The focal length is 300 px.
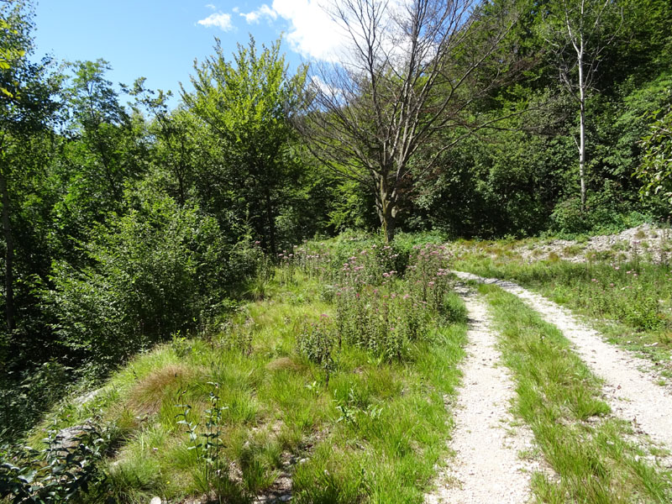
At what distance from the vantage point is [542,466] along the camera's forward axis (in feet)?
8.59

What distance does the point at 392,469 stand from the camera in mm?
2572

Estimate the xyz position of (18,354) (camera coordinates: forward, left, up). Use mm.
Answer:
(8336, 8705, -2817)

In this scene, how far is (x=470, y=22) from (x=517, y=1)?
4282 mm

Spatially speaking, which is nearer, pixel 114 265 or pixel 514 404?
pixel 514 404

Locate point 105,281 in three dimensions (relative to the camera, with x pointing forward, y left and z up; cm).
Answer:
(646, 489, -63)

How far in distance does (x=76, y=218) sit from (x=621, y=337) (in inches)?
635

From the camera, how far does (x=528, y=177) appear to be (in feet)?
57.8

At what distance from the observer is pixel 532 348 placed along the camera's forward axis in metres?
4.83

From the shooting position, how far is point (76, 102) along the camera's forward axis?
39.8 ft

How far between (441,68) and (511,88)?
18.0 metres

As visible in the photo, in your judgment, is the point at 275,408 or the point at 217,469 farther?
the point at 275,408

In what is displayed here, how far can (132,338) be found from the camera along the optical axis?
6.07m

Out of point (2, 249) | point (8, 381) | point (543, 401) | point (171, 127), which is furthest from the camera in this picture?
point (171, 127)

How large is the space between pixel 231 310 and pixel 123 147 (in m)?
11.4

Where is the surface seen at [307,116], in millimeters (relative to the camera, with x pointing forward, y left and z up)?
(10977, 1045, 4891)

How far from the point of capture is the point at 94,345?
6.18 m

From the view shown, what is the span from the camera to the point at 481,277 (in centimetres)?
1143

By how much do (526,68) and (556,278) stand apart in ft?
22.7

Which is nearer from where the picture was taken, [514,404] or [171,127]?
[514,404]

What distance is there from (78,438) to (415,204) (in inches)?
807

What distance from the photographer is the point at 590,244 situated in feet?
42.0

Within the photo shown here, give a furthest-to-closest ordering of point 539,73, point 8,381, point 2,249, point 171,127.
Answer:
point 539,73 → point 171,127 → point 2,249 → point 8,381
